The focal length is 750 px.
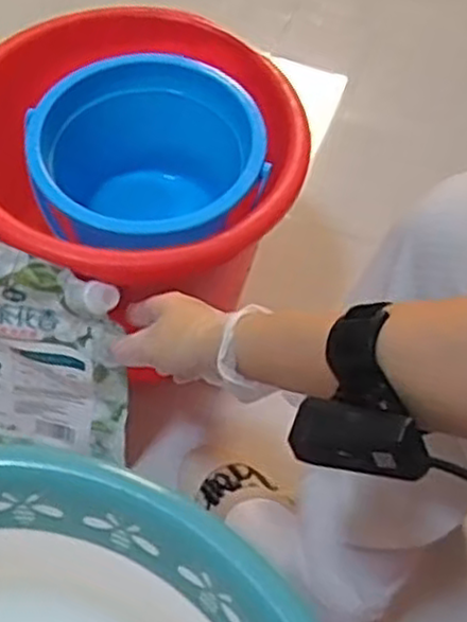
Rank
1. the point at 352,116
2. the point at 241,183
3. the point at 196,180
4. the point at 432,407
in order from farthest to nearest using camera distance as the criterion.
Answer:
the point at 352,116
the point at 196,180
the point at 241,183
the point at 432,407

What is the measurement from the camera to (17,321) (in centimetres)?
65.6

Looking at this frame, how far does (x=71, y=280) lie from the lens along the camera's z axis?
0.603 m

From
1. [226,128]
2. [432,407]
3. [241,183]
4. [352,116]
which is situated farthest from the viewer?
[352,116]

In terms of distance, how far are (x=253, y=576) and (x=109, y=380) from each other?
0.336 m

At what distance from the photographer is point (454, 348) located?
1.260 ft

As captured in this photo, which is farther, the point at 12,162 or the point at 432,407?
the point at 12,162

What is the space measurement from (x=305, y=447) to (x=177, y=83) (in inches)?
15.98

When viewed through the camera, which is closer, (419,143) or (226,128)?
(226,128)

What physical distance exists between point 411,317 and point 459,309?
0.026 m

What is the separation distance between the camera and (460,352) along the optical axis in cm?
38.3

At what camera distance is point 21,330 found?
0.662 metres

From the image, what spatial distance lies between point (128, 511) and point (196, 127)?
0.437 metres

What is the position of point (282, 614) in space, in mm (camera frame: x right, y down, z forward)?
(22, 146, 390)

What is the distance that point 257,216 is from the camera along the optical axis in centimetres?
62.2

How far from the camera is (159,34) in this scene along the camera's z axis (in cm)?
77.2

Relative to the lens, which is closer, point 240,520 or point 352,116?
point 240,520

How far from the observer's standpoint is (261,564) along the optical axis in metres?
0.398

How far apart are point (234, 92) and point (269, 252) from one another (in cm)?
30.6

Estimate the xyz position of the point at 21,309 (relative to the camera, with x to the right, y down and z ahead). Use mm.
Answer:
(-186, -1, 649)

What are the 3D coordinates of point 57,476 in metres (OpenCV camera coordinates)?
(-0.096, 0.089, 0.411)

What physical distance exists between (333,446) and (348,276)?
0.559m

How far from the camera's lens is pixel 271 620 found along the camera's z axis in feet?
1.291
